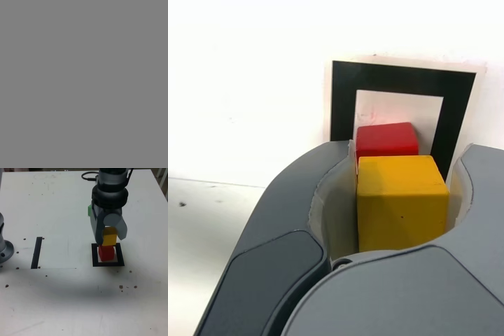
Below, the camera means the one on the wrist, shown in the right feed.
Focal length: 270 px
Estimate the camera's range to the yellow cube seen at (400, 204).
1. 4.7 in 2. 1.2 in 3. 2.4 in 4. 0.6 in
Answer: 1
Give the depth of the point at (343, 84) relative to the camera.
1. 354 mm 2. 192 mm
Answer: 2
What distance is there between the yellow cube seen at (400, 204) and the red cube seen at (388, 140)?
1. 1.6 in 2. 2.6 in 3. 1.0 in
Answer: 2
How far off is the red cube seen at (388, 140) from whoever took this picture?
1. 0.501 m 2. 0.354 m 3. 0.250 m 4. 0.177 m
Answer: 4
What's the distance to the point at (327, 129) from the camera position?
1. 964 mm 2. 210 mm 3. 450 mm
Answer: 2
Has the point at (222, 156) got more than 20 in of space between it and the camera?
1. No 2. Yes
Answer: 1
